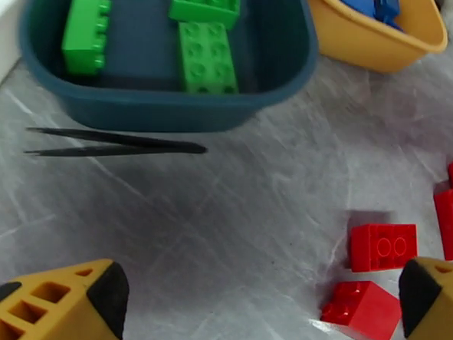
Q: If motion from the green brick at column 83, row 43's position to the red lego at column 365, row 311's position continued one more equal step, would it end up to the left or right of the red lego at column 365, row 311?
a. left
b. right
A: b.
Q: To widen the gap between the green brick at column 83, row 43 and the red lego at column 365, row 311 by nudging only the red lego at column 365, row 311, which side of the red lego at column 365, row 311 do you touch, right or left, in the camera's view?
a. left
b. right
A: a.
